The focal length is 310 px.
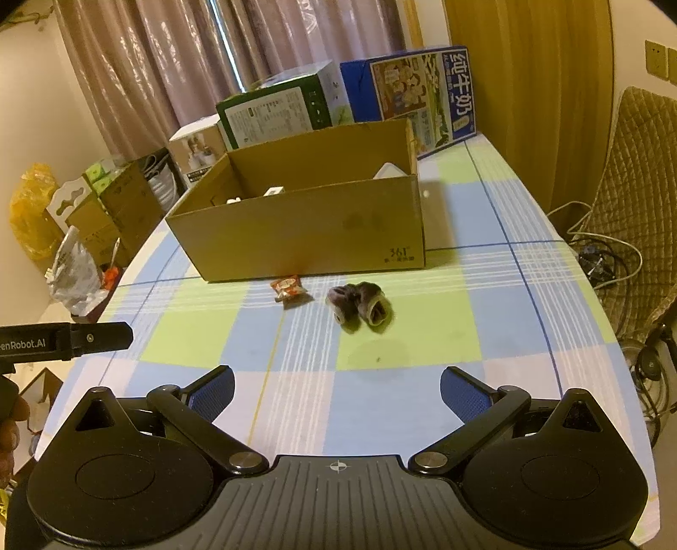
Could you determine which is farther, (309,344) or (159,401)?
(309,344)

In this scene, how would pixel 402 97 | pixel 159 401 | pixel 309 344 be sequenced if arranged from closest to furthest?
pixel 159 401 < pixel 309 344 < pixel 402 97

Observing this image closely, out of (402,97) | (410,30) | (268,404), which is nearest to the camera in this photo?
(268,404)

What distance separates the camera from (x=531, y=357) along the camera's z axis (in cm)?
26.9

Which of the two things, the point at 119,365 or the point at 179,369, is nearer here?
the point at 179,369

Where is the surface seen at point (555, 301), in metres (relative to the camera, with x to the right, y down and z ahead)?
(0.253, 0.011, 0.304)

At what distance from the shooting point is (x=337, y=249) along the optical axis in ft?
1.275

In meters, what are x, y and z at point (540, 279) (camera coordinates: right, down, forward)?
(0.250, -0.016, 0.332)

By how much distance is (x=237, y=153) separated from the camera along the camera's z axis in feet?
1.731

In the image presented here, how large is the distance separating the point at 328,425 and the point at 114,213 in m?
1.306

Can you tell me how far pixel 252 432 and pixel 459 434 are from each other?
0.271 m

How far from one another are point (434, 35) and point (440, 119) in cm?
35.4

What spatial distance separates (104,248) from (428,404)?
1.422 m

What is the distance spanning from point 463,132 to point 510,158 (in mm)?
210

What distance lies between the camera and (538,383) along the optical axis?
0.249 m

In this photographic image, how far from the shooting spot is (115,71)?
116.0 centimetres

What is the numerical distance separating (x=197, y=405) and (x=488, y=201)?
0.505m

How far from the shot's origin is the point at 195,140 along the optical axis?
57.2 centimetres

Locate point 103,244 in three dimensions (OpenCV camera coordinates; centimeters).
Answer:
(-102.4, -20.9, 110.1)

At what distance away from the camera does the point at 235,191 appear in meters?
0.562

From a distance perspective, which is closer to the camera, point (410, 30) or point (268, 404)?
point (268, 404)

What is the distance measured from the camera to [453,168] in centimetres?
55.4
